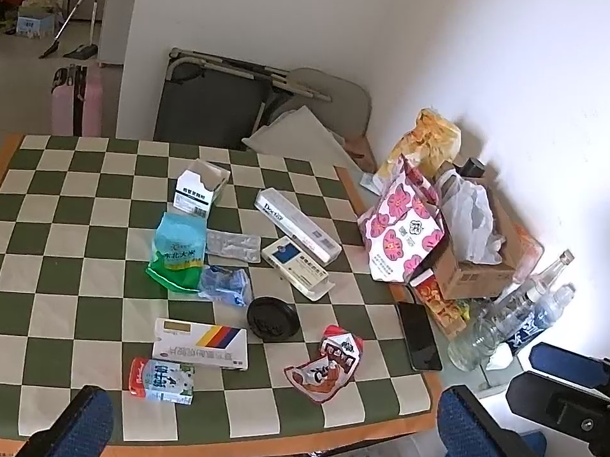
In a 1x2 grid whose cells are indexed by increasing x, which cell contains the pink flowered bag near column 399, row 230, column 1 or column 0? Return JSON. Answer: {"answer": "column 1"}
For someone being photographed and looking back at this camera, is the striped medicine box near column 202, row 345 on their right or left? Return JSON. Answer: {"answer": "right"}
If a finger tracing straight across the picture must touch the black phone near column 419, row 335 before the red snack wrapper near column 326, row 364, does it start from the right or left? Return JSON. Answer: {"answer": "right"}
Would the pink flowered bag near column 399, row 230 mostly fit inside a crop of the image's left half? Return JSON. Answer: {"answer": "no"}
